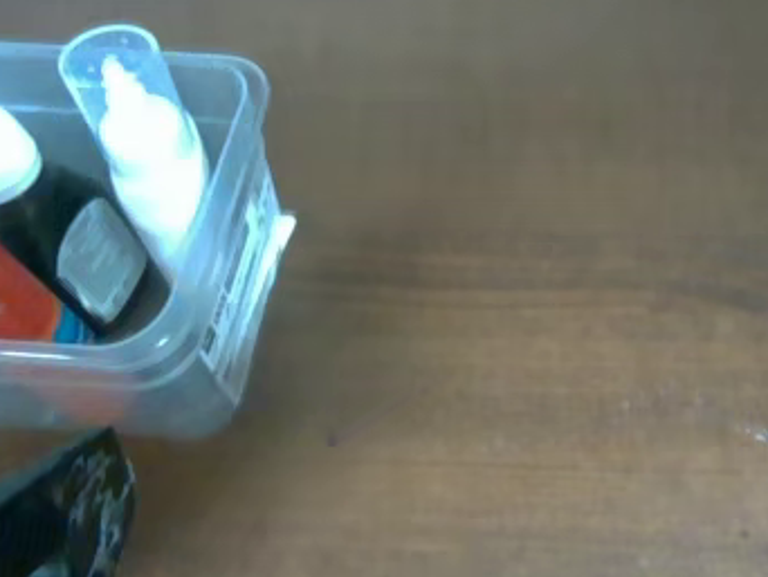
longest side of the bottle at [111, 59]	71 millimeters
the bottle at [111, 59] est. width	31 millimeters
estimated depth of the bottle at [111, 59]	226 millimeters
